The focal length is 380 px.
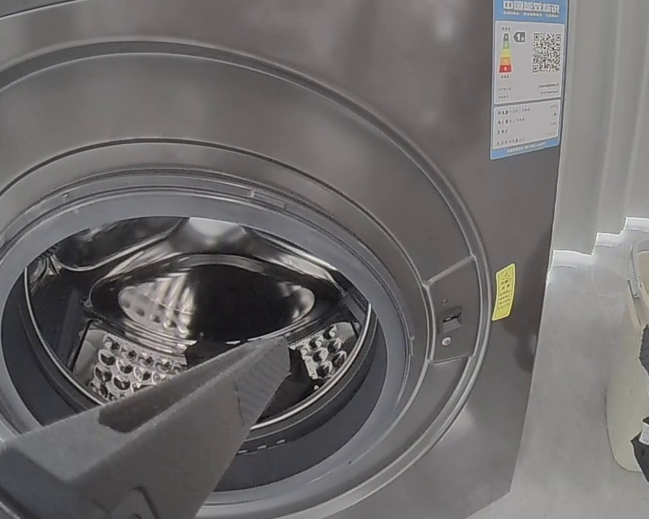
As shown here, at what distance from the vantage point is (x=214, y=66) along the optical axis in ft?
0.561

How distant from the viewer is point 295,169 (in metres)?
0.212

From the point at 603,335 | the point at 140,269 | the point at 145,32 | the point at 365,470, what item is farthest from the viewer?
the point at 603,335

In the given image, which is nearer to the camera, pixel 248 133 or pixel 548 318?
pixel 248 133

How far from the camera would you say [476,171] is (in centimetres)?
22.5

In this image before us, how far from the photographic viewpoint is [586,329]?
2.563 ft

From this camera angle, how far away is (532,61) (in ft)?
0.621

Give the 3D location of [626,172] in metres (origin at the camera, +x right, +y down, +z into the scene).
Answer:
(0.900, -0.222, 0.875)

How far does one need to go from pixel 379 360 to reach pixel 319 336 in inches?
12.64

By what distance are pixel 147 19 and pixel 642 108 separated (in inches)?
48.94

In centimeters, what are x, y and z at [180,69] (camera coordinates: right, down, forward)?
(-7.4, -8.5, 17.0)

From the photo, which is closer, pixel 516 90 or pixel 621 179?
pixel 516 90

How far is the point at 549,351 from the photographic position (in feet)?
2.520

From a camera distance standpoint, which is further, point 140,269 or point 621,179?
point 621,179

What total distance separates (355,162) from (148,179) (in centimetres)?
11.2

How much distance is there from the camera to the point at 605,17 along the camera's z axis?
0.597 meters

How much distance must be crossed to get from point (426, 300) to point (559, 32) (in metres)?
0.219

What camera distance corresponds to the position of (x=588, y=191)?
2.814 ft

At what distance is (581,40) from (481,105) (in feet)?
2.637

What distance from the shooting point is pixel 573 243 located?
3.166 feet

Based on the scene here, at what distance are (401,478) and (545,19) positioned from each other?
0.462m

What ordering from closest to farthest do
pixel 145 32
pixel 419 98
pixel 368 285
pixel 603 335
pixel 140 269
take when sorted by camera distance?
pixel 145 32
pixel 419 98
pixel 368 285
pixel 140 269
pixel 603 335

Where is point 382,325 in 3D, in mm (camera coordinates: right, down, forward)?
(41, 49, 284)
